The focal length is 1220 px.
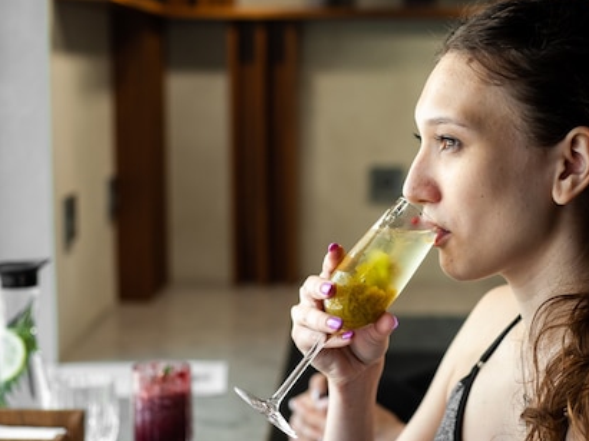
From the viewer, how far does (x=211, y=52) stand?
383 cm

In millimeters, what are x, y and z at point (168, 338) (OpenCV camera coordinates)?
(-321, 301, 3120)

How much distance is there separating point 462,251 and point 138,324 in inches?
79.1

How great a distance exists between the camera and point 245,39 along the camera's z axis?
378 cm

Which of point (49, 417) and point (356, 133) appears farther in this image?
point (356, 133)

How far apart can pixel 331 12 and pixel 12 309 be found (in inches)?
74.1

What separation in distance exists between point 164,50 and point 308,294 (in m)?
2.44

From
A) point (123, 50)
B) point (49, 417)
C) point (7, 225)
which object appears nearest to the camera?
point (49, 417)

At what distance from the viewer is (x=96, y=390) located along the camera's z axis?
208cm

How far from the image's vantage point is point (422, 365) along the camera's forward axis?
126 inches

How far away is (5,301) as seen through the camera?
201 centimetres

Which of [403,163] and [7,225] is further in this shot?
[403,163]

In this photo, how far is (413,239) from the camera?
144 cm

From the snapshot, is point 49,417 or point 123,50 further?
point 123,50

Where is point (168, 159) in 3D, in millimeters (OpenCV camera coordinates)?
(-398, -192, 3883)

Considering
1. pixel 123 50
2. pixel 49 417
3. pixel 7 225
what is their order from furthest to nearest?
1. pixel 123 50
2. pixel 7 225
3. pixel 49 417

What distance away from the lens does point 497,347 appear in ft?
5.47

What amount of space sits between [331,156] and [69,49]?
113 cm

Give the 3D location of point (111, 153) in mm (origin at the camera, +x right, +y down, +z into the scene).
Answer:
(-520, -189, 3495)

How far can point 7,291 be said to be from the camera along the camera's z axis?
2.01 metres

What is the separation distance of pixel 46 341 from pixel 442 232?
1.62 m

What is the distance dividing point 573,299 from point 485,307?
393 millimetres

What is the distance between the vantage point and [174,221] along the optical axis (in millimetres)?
3913
